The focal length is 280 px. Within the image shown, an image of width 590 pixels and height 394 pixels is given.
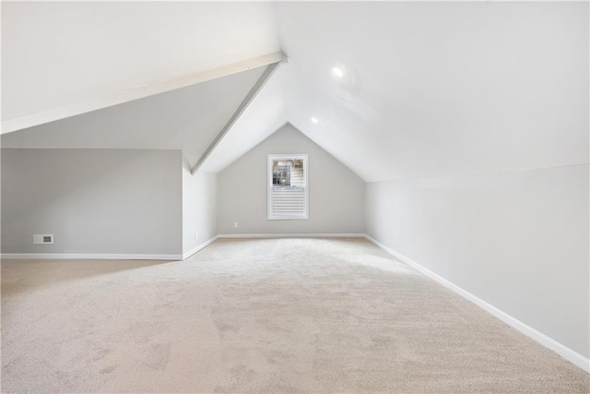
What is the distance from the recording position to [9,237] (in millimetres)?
4266

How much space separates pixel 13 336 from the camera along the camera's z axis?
2002 millimetres

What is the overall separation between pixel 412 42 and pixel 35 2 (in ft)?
6.34

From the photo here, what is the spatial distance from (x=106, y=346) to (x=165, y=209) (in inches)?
102

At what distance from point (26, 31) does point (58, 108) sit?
0.70m

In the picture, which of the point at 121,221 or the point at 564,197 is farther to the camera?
the point at 121,221

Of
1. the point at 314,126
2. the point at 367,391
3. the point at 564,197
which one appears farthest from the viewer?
the point at 314,126

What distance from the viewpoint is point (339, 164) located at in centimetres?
637

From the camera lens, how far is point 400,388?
1492mm

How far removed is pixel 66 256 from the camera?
4.23m

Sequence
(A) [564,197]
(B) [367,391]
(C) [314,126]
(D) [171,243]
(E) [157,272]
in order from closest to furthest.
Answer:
(B) [367,391]
(A) [564,197]
(E) [157,272]
(D) [171,243]
(C) [314,126]

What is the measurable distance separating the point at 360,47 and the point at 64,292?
3597mm

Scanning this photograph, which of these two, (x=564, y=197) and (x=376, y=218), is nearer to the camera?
(x=564, y=197)

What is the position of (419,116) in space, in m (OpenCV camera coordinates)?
(1.05, -0.68, 2.38)

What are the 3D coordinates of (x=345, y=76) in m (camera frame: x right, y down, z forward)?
(0.47, -1.12, 2.62)

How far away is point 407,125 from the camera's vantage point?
2.65 meters

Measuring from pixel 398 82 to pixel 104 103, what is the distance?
224cm

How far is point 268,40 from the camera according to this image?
8.77ft

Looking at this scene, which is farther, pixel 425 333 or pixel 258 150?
pixel 258 150

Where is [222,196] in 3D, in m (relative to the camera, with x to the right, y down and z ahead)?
(-1.63, -0.02, 6.35)

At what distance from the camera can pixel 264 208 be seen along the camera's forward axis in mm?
6391

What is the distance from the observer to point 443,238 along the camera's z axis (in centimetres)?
311

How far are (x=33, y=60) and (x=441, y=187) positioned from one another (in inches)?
138
